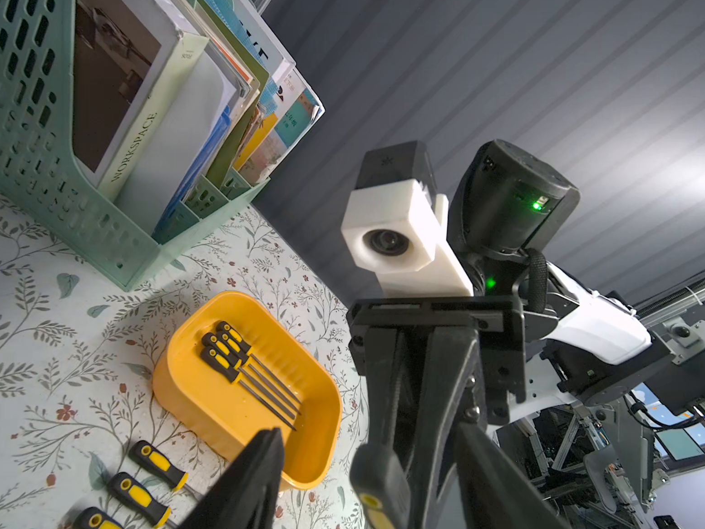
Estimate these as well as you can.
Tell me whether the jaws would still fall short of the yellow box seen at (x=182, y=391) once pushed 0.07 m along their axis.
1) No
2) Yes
2

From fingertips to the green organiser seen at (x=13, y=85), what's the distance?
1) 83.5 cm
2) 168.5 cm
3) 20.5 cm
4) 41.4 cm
4

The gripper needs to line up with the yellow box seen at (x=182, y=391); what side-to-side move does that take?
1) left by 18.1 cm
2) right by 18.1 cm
1

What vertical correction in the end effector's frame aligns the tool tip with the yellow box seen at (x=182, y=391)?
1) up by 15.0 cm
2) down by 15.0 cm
2

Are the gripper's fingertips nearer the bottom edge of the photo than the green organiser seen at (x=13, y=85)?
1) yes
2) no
1

